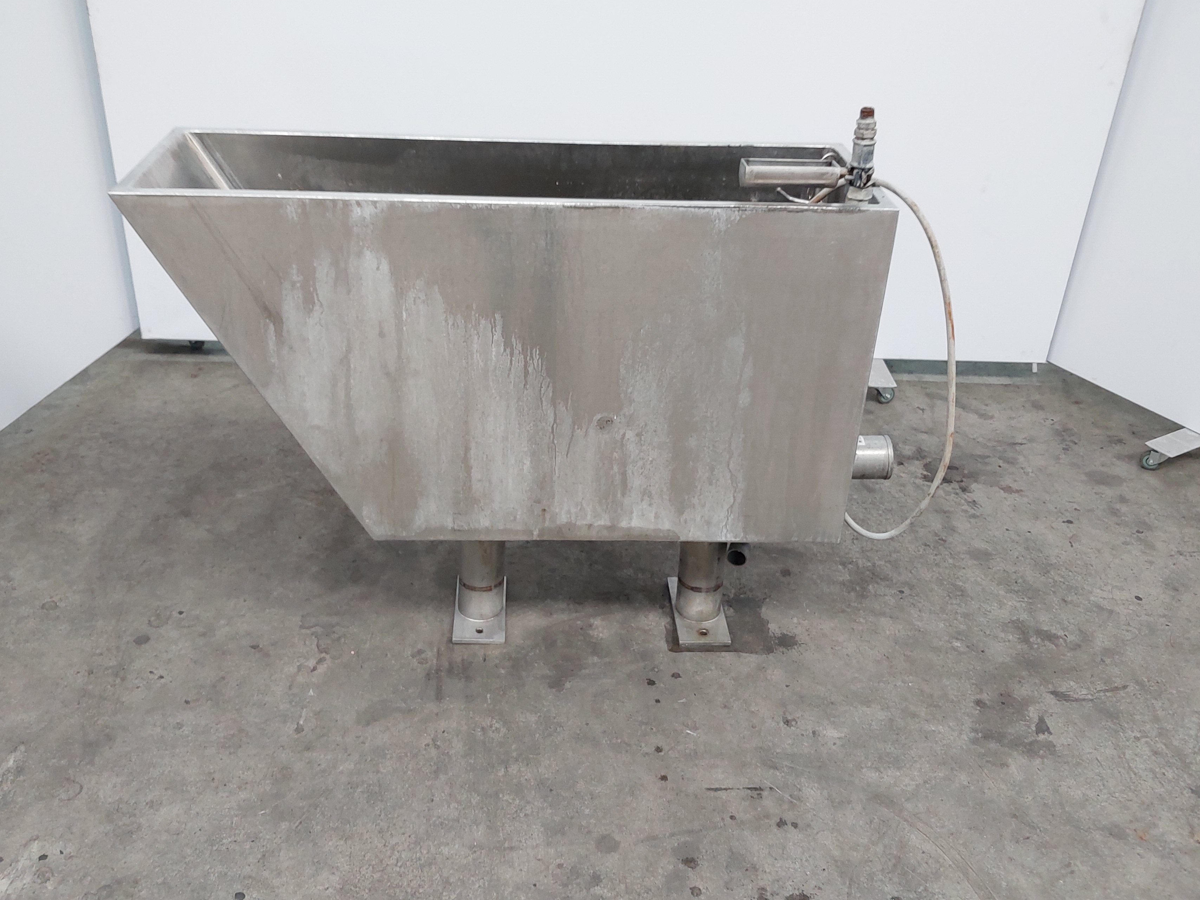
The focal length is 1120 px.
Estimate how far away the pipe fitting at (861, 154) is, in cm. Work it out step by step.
Edge pixels: (864, 106), (859, 202)
Real size ~ 14.4 cm
Apparent size = sqrt((864 - 859)**2 + (202 - 106)**2) = 96 px
Distance from the camera = focal length * real size / apparent size = 1120 * 14.4 / 96 = 168.0 cm
